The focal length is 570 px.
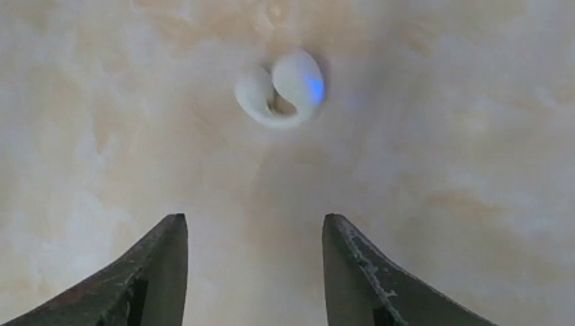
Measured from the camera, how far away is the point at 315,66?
0.569 feet

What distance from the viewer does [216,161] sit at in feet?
0.64

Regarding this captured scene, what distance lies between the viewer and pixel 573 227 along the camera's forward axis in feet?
0.52

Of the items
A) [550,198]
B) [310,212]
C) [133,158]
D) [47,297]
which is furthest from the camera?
[47,297]

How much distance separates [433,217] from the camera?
172 millimetres

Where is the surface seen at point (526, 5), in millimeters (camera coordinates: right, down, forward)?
(65, -43, 157)

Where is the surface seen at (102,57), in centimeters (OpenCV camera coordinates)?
(-6.8, -3.9, 20.7)

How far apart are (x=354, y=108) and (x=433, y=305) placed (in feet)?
0.31

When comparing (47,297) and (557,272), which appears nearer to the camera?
(557,272)

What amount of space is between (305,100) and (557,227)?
0.259 ft

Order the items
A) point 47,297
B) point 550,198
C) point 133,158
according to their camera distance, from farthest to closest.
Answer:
1. point 47,297
2. point 133,158
3. point 550,198

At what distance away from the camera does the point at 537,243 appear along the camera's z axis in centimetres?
16.2

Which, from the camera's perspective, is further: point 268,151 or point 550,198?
point 268,151

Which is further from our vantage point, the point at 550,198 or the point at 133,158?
the point at 133,158

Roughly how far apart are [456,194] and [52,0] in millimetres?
162

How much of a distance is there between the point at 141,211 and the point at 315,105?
0.260 ft

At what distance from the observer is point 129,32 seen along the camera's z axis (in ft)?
0.66

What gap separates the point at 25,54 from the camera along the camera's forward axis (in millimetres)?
220

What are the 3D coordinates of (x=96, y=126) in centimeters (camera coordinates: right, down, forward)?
(-7.2, -1.4, 21.2)

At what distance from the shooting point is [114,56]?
0.20m

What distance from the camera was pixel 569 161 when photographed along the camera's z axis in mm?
157

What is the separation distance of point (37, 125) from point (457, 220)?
16.0 cm

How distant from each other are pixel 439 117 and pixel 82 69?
13.0 centimetres
